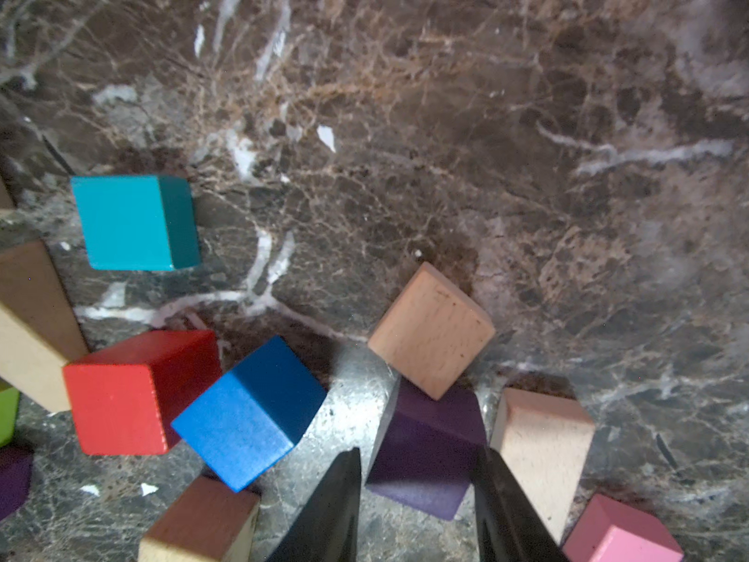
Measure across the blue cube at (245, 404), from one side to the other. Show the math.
Real size ≈ 2.9 cm
Opposite edges: (221, 376), (287, 453)
Size in the image = √((287 − 221)² + (453 − 376)²) = 101 px
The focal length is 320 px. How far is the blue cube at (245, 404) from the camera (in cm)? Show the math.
Distance from the camera = focal length × real size / size in the image = 320 × 2.9 / 101 = 9.2 cm
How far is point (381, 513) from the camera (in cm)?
13.7
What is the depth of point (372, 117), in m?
0.10
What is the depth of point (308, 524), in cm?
6.6
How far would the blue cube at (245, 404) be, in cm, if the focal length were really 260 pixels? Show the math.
Distance from the camera = focal length × real size / size in the image = 260 × 2.9 / 101 = 7.5 cm
